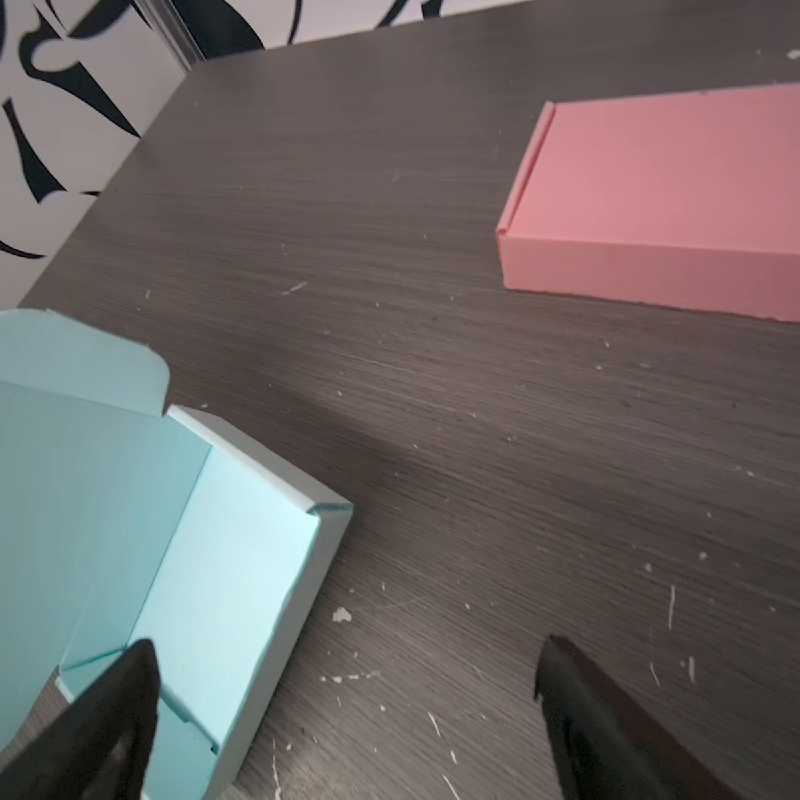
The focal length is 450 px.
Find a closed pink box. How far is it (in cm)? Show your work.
Pixel: (696, 193)
Endpoints: (678, 307), (704, 91)
Apparent size = √((704 - 678)² + (307 - 91)²) = 218 px
Real size ≈ 10.9 cm
Distance from the camera = focal length · real size / apparent size = 450 · 10.9 / 218 = 22.5 cm
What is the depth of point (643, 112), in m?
0.25
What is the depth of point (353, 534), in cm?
26.2
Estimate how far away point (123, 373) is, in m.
0.21
